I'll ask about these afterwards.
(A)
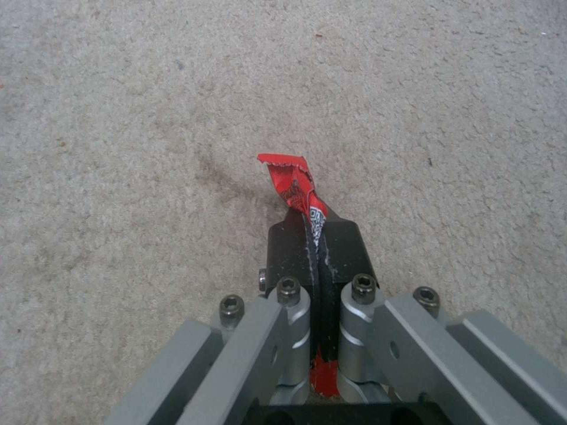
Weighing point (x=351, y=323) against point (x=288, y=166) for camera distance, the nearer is point (x=351, y=323).
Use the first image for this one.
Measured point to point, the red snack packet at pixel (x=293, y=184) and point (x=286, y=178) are 5 millimeters apart.
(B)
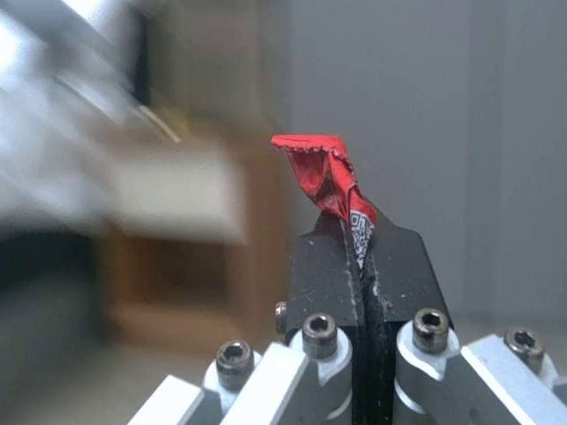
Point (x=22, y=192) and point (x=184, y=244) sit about 430 millimeters from each other.
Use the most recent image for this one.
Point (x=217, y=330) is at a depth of 1014 millimeters.
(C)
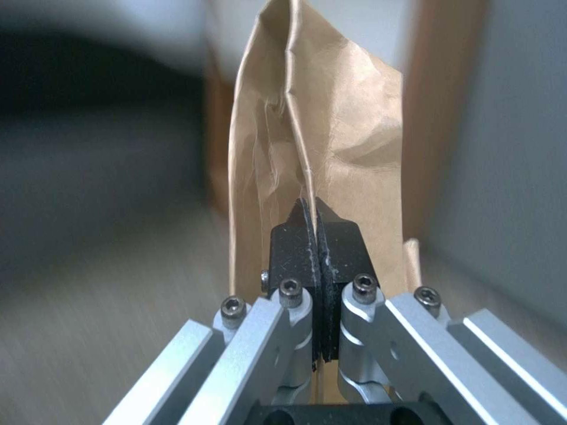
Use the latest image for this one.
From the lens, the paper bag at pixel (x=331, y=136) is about 169 millimeters away.
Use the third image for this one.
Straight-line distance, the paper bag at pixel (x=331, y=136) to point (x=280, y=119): 31 millimeters.
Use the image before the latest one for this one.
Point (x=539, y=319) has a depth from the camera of 979 millimeters.
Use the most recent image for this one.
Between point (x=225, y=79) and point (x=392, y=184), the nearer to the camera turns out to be point (x=392, y=184).
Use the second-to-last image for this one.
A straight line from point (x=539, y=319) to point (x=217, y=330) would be 771 millimeters long.
